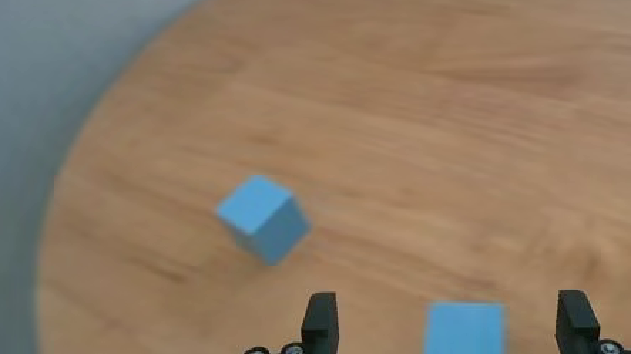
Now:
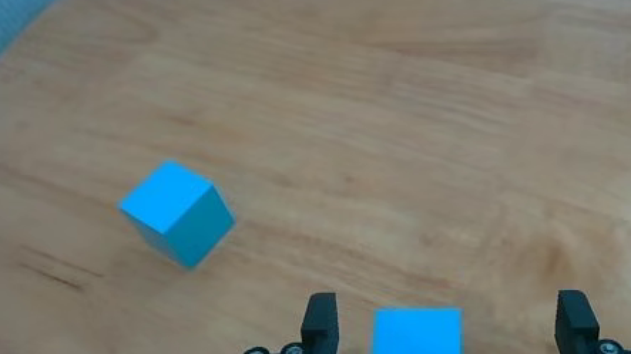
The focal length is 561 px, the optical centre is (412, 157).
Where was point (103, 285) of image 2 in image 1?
[198, 278]
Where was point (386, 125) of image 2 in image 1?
[443, 145]
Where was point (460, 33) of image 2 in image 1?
[513, 61]
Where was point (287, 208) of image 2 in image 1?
[353, 216]
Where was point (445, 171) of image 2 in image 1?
[495, 186]
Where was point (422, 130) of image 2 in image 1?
[475, 149]
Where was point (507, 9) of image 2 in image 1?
[557, 38]
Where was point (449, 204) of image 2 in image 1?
[498, 215]
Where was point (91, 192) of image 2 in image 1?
[188, 200]
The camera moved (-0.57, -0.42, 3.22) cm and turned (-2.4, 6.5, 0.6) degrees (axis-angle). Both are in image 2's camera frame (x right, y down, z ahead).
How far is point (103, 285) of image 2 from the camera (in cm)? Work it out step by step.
In image 1: (198, 278)
Lens distortion: small
Corrected for the turn = (198, 278) rotated by (2.4, -6.5, -0.6) degrees = (125, 262)
Shift in y = 262 − 285 = -23 px
Pixels from centre = 262 − 157 = 105 px
Depth = (focal length × move down − pixels from centre × move ahead) ÷ shift = (561 × (-0.42) − 105 × 3.22) ÷ (-23) = (-235.62 − 338.1) ÷ (-23) = -573.72 ÷ (-23) = 24.9 cm
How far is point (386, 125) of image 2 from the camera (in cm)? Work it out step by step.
In image 1: (443, 145)
Lens distortion: small
Corrected for the turn = (443, 145) rotated by (2.4, -6.5, -0.6) degrees = (379, 121)
Shift in x = 379 − 386 = -7 px, too small to triangulate
Estimated depth ≈ 29.9 cm
